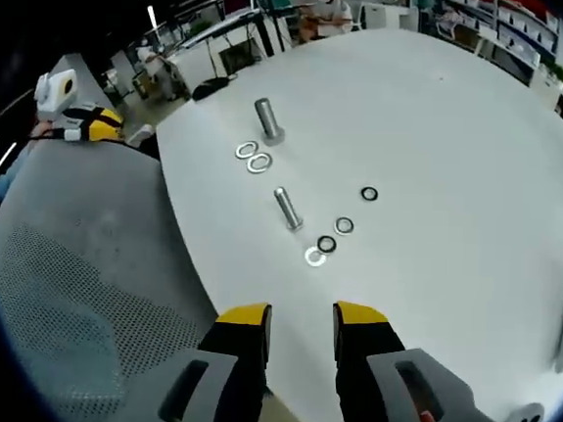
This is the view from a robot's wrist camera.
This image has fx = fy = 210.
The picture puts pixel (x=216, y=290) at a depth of 195 mm.
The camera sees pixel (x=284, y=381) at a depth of 134 mm.
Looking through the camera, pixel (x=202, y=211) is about 257 mm away.
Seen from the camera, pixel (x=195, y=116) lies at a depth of 431 mm.
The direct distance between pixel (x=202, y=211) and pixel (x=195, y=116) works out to 304 mm.
